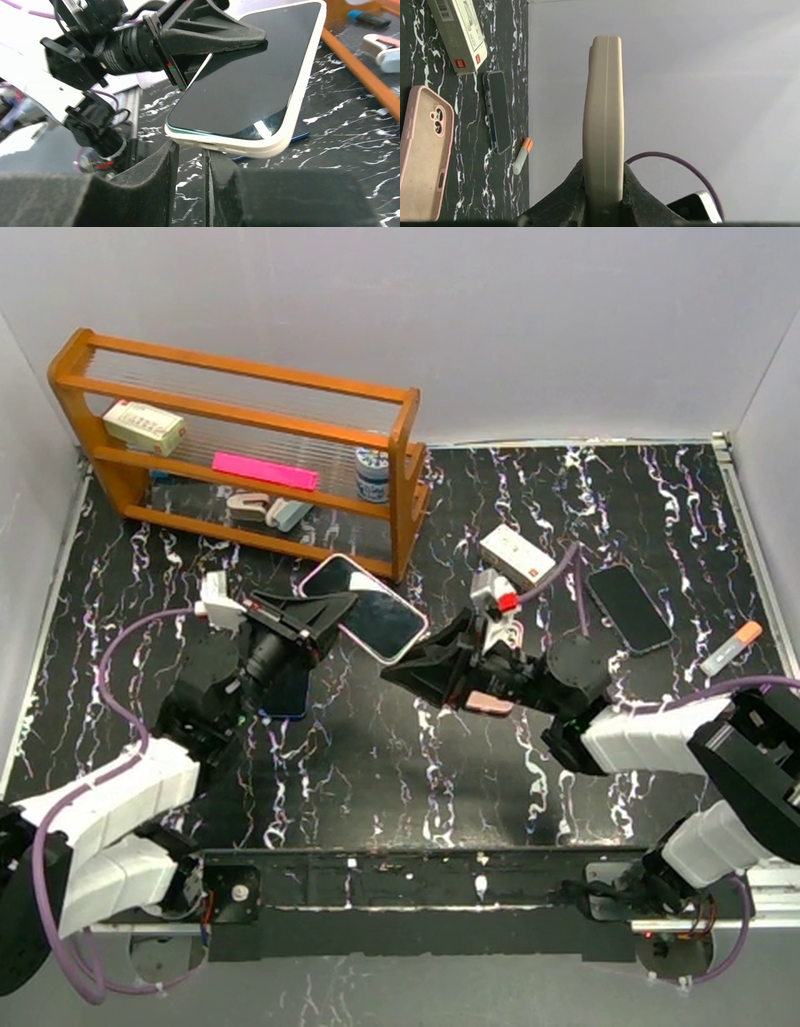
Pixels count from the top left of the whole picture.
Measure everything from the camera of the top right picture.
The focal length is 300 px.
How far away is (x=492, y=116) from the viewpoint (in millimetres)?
538

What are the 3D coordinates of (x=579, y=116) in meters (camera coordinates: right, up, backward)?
(-0.054, -0.010, -0.818)

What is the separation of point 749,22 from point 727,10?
7.0 centimetres

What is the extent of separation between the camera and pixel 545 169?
797mm

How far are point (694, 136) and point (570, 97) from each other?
35.1 cm

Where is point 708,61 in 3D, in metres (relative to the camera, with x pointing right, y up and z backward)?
(0.301, 0.142, -0.823)

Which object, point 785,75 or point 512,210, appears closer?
point 512,210

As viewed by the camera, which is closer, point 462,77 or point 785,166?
point 462,77

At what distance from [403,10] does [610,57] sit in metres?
0.330

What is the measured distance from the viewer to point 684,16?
85.4cm

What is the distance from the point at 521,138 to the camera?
0.714 metres

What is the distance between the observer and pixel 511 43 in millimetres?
689

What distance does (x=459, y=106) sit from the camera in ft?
1.452

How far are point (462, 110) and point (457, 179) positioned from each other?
10.1cm

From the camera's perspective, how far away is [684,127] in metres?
0.794

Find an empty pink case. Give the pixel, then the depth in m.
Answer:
[422, 151], 0.345 m

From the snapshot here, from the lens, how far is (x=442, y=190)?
0.362 metres

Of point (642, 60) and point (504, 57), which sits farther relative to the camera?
point (642, 60)
